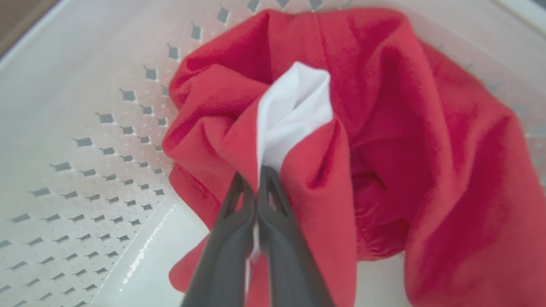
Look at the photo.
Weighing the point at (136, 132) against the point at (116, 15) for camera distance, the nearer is the point at (116, 15).
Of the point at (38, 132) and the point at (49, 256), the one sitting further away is the point at (49, 256).
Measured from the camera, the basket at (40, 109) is 90 mm away.
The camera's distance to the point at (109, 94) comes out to 109 mm.
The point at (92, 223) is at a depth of 164 mm.
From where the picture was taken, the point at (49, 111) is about 93 mm away.
